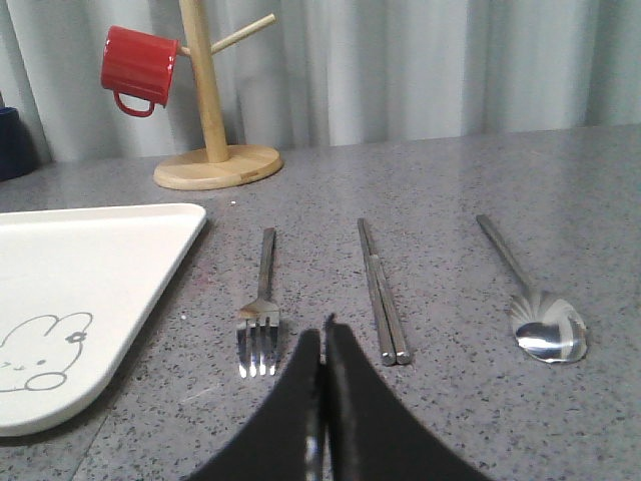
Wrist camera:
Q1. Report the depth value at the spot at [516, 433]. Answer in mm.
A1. 207 mm

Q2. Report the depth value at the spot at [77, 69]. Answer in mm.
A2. 642 mm

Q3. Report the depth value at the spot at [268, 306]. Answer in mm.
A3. 286 mm

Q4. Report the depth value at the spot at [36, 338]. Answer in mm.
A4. 295 mm

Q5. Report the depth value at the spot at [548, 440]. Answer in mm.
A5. 203 mm

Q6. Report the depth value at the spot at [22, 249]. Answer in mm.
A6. 418 mm

